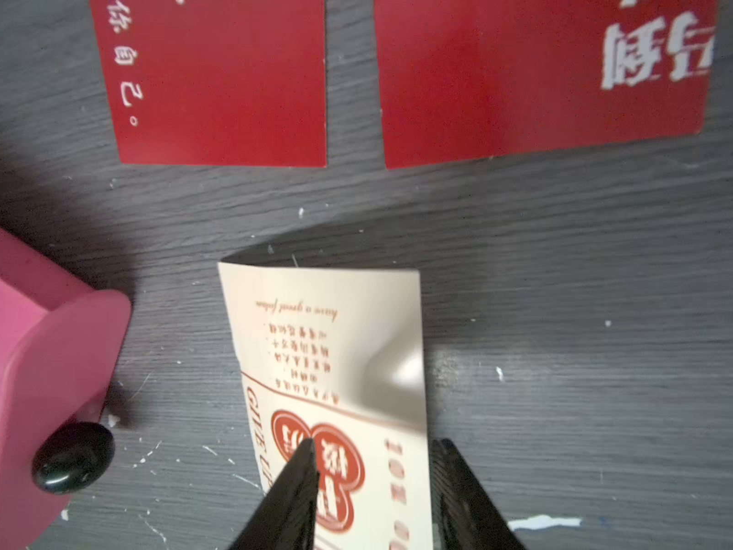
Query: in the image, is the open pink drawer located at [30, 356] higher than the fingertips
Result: yes
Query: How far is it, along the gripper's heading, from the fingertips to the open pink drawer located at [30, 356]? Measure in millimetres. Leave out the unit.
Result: 31
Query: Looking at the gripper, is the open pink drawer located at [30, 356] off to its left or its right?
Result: left
